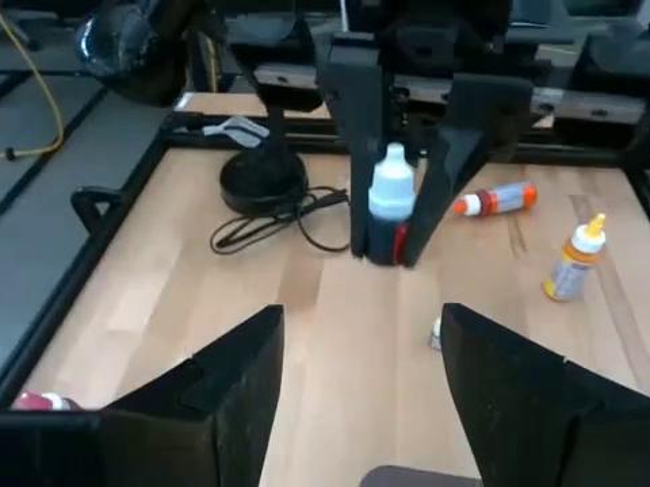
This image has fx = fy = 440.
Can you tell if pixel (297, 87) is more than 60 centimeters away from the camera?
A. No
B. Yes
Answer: A.
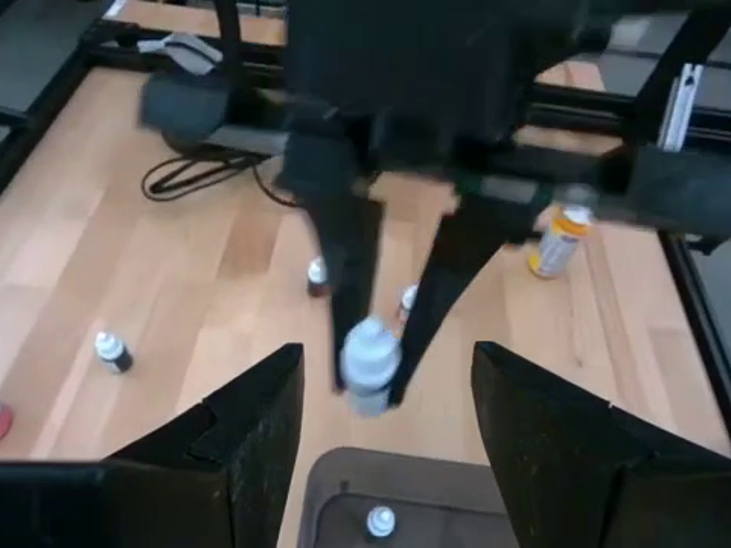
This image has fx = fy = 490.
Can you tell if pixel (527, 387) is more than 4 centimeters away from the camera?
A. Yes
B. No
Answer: A.
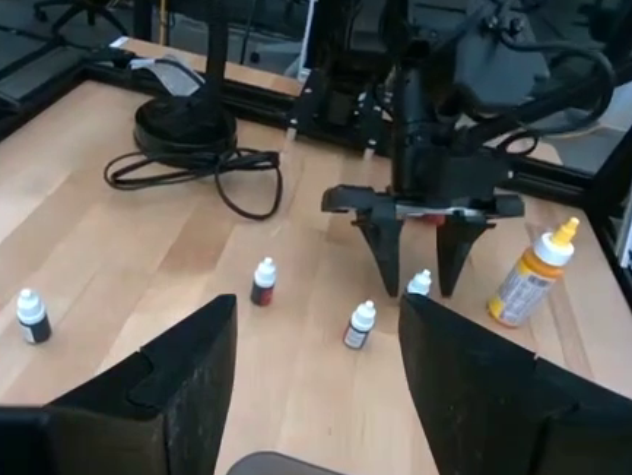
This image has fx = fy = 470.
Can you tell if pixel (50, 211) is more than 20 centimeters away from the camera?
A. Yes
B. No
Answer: A.
